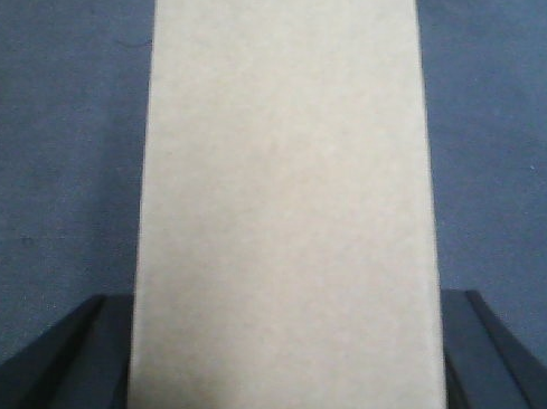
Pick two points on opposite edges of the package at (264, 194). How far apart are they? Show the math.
Real span ~ 4.6 cm
Edges: (142, 194), (431, 194)
Apparent span = 431 - 142 = 289 px
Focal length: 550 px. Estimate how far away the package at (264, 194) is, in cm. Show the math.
Distance from the camera = focal length * real span / apparent span = 550 * 4.6 / 289 = 8.8 cm
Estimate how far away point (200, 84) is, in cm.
9.5
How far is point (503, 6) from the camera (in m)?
0.702
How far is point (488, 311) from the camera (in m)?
0.096
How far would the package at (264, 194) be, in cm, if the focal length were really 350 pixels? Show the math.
Distance from the camera = focal length * real span / apparent span = 350 * 4.6 / 289 = 5.6 cm
